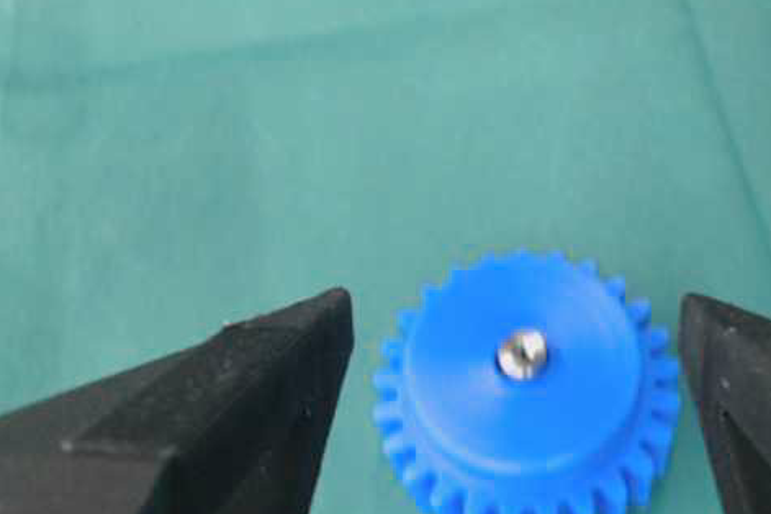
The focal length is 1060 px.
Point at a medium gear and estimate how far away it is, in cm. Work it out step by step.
Location: (526, 405)
Endpoints: (379, 398), (677, 412)
Apparent span = √((677 − 379)² + (412 − 398)²) = 298 px
Actual span ≈ 7.7 cm
Distance from the camera = focal length × actual span / apparent span = 1060 × 7.7 / 298 = 27.4 cm
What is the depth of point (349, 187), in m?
0.34
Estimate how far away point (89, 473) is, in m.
0.09
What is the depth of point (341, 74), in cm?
36.7
